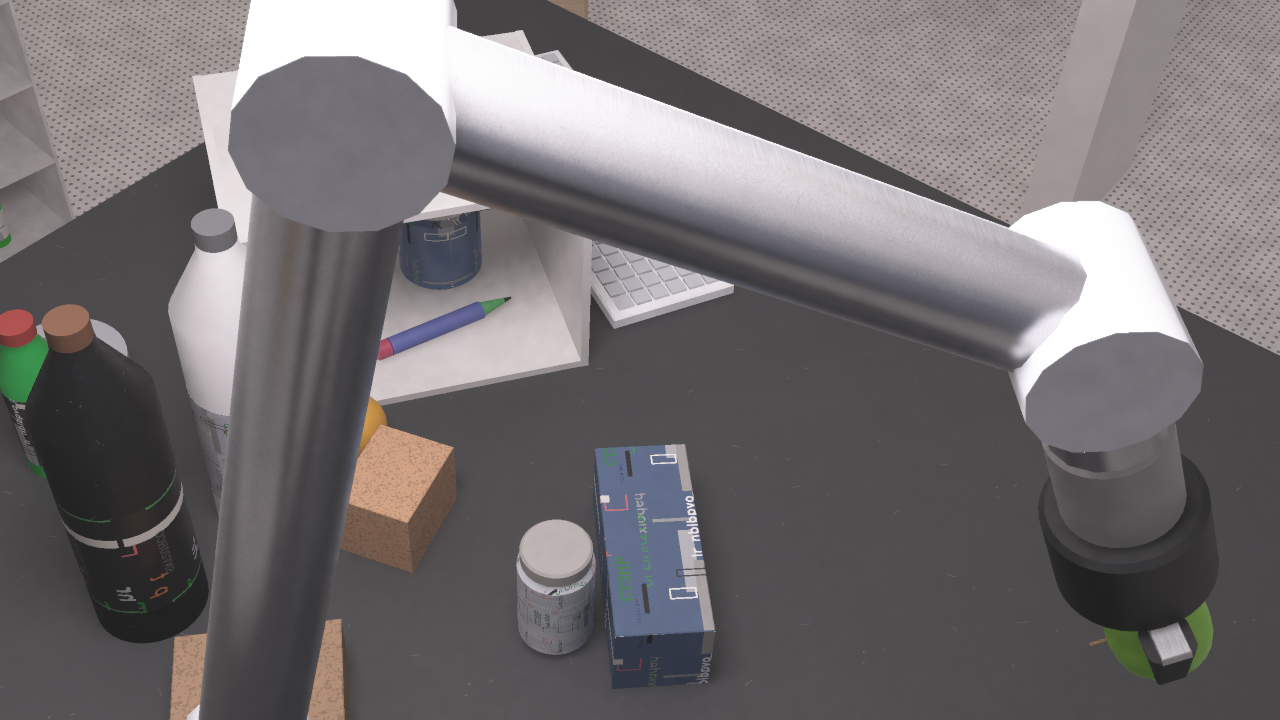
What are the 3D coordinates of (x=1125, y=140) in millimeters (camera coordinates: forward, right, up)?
(2857, 913, 413)

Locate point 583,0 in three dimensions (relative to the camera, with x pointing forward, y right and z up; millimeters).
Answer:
(2508, -93, 594)

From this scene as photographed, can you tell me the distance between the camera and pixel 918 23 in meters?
3.339

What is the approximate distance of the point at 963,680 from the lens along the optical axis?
1201 mm

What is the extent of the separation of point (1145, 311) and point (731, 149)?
193mm

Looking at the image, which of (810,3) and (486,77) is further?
(810,3)

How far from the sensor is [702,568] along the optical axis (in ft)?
3.860

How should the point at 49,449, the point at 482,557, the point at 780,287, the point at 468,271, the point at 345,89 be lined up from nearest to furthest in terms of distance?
the point at 345,89 < the point at 780,287 < the point at 49,449 < the point at 482,557 < the point at 468,271

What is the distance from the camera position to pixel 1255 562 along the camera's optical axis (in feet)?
4.254

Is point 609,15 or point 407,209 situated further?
point 609,15

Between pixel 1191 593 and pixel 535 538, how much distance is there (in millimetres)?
521

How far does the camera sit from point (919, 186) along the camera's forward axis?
163.4 centimetres

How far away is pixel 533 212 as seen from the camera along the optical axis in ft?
1.873

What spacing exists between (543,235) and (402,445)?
307 mm

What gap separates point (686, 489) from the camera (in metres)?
1.231

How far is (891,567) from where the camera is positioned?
1.276 m

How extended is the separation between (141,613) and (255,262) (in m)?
0.659
